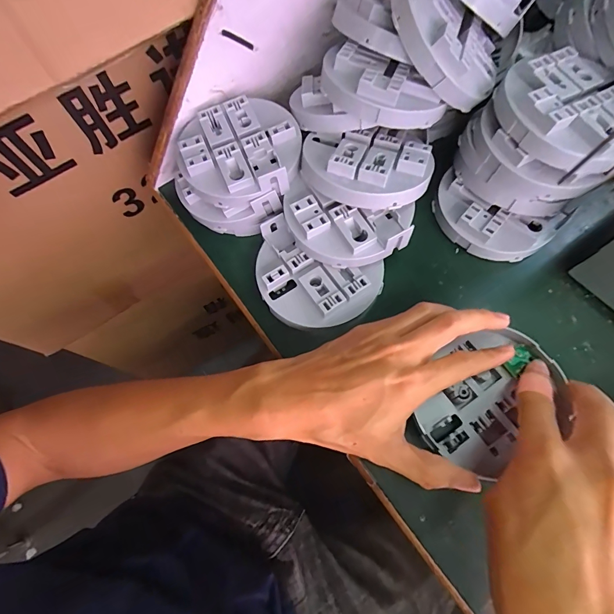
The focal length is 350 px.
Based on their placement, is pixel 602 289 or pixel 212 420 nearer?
pixel 212 420

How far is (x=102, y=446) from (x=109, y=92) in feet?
1.013

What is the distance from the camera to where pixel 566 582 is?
0.149 m

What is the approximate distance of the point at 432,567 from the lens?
0.231 metres

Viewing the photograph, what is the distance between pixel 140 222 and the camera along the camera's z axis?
45.6 cm

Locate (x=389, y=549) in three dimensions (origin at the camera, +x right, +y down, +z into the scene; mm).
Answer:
(103, 301, 439)

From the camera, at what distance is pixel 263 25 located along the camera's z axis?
281 millimetres

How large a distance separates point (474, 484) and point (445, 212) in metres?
0.214

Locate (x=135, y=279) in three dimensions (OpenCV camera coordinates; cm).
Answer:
(-25.8, -4.1, 52.9)

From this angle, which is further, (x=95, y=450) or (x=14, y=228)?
(x=14, y=228)

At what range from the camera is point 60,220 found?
39.2cm

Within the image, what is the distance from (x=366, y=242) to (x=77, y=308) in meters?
0.449

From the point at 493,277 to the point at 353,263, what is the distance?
0.123 metres

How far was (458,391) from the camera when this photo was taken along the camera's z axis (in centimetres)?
24.6

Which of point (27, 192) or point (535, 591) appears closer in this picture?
point (535, 591)

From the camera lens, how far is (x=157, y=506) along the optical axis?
404mm

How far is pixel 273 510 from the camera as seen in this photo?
1.372 ft

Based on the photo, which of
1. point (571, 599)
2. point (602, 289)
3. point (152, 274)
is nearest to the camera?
point (571, 599)

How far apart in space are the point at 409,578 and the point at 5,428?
44.2 cm

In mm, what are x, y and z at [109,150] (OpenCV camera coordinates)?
(-204, -161, 363)

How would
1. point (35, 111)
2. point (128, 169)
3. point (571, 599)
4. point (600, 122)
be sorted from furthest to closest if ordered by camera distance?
point (128, 169), point (35, 111), point (600, 122), point (571, 599)

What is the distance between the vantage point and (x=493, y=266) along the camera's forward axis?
11.77 inches

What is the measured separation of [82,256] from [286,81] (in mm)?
324
